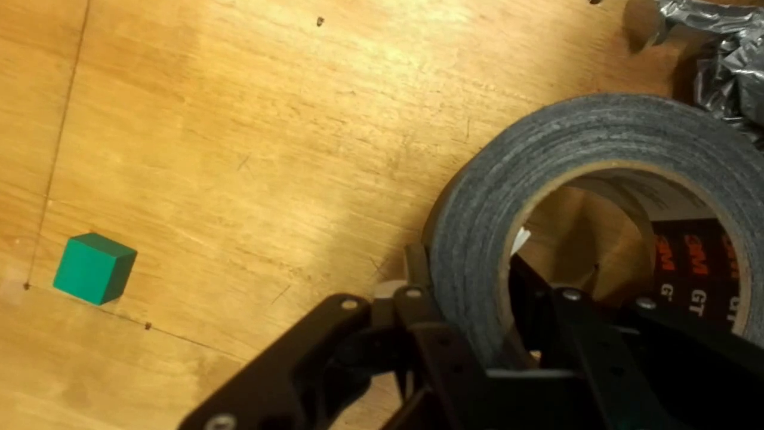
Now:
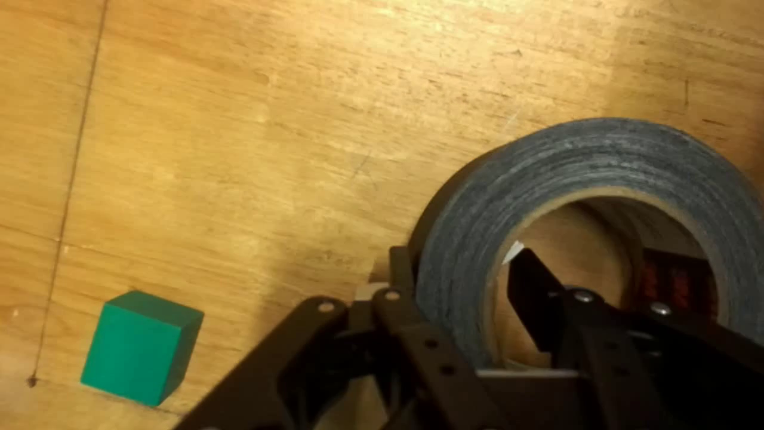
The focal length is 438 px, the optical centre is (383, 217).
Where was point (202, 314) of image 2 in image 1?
[135, 252]
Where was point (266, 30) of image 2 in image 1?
[184, 66]
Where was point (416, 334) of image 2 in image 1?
on the gripper
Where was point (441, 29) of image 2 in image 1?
[301, 73]
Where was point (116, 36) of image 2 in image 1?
[86, 64]
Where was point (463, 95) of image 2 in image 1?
[314, 119]
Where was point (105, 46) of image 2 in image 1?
[79, 71]
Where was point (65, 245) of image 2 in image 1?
[50, 199]
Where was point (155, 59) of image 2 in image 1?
[111, 81]
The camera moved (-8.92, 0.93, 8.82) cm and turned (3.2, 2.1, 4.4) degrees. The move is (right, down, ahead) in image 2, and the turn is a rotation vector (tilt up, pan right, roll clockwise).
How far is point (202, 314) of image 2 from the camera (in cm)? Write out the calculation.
Same point in image 1: (135, 252)
Lens distortion: small
With the camera's turn undone = (135, 252) rotated by (-3.2, -2.1, -4.4) degrees = (116, 298)
Shift in x = 116 - 202 = -86 px
Pixels from centre = 116 - 383 = -267 px
Depth = (focal length · move right - pixels from centre · move ahead) / shift = (438 · (-8.92) - (-267) · 8.82) / (-86) = (-3906.96 - (-2354.94)) / (-86) = -1552.02 / (-86) = 18.0 cm
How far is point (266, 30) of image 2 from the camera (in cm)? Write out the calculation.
Same point in image 1: (184, 66)
Lens distortion: small
With the camera's turn undone = (184, 66) rotated by (-3.2, -2.1, -4.4) degrees = (158, 107)
Shift in x = 158 - 266 = -108 px
Pixels from centre = 158 - 383 = -225 px
Depth = (focal length · move right - pixels from centre · move ahead) / shift = (438 · (-8.92) - (-225) · 8.82) / (-108) = (-3906.96 - (-1984.5)) / (-108) = -1922.46 / (-108) = 17.8 cm
